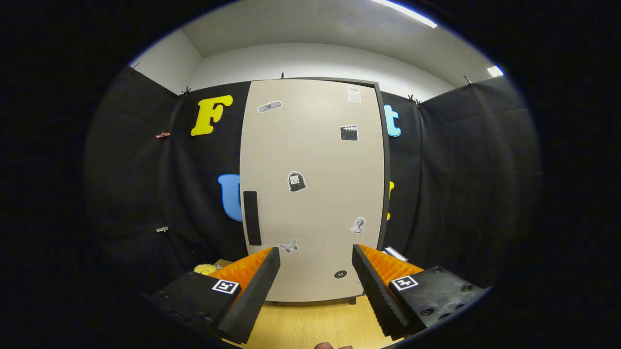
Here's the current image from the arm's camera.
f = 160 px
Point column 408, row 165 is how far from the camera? about 34.3 in
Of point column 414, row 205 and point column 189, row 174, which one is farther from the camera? point column 414, row 205
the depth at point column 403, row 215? about 34.4 in
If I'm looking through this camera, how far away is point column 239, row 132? about 30.0 in
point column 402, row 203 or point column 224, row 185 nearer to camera point column 224, row 185
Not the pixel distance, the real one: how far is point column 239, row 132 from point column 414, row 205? about 45.8 in
